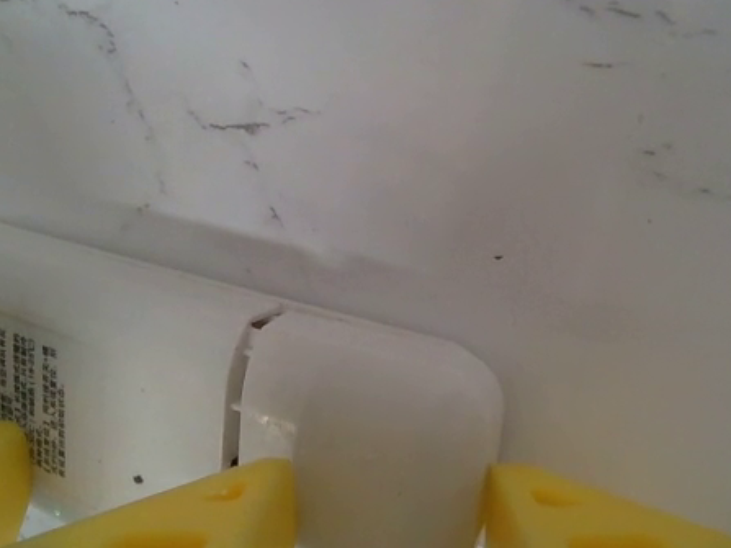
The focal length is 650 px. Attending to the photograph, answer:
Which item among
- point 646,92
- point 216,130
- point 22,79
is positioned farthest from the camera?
point 22,79

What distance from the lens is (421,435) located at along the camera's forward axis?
0.090m

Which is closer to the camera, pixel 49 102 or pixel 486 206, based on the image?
pixel 486 206

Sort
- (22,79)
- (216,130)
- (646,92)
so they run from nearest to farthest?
(646,92), (216,130), (22,79)

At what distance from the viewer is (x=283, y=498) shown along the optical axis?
8.6 cm

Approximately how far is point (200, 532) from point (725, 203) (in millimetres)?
75

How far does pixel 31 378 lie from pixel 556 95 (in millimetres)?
104

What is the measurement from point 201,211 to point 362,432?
0.053 meters

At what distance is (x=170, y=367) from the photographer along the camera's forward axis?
0.105 m

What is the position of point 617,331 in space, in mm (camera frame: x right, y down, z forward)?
(35, 8, 89)

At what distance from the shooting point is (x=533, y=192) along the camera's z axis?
0.091m

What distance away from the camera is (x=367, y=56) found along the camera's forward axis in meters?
0.100

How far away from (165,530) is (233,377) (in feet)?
0.101

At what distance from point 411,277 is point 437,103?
27 millimetres

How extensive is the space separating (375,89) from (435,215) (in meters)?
0.022

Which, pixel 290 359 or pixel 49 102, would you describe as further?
pixel 49 102

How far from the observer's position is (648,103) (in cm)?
8.3

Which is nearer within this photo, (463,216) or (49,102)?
(463,216)

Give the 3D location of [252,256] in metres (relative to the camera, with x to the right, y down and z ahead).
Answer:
(-0.020, -0.003, 0.116)

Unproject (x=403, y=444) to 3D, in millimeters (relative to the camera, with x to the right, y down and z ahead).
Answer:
(5, 24, 91)

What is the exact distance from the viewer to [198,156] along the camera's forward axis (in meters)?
0.119

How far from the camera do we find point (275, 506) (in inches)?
3.24

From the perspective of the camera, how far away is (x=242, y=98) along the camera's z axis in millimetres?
112
